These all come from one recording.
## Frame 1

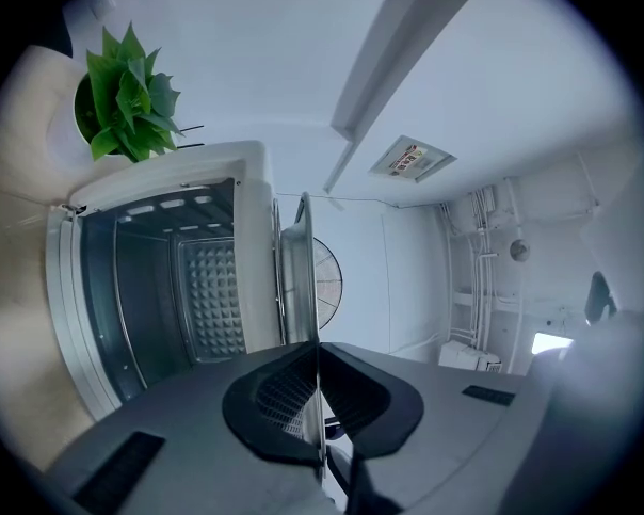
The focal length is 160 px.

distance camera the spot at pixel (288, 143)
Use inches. 34.6 in
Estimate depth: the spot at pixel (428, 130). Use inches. 26.7 in
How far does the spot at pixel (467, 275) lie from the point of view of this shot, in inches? 66.8 in
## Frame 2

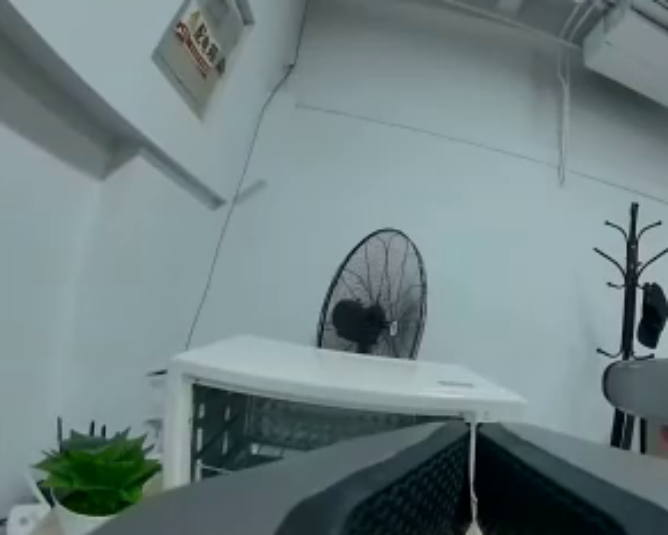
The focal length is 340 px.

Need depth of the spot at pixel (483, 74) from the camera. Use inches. 72.0 in
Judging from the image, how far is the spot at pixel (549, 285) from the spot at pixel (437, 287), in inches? 25.7 in
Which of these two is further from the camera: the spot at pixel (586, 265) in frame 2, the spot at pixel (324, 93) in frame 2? The spot at pixel (324, 93) in frame 2
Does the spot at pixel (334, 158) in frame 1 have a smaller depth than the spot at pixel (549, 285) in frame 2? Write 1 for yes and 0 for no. 1
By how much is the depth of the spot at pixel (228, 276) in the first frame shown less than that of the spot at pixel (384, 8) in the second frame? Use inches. 64.4 in
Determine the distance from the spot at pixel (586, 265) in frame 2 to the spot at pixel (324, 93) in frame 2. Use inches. 72.9 in
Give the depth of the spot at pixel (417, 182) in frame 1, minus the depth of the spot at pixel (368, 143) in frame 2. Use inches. -21.5 in
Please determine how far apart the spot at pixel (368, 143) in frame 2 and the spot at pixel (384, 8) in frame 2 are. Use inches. 39.4 in
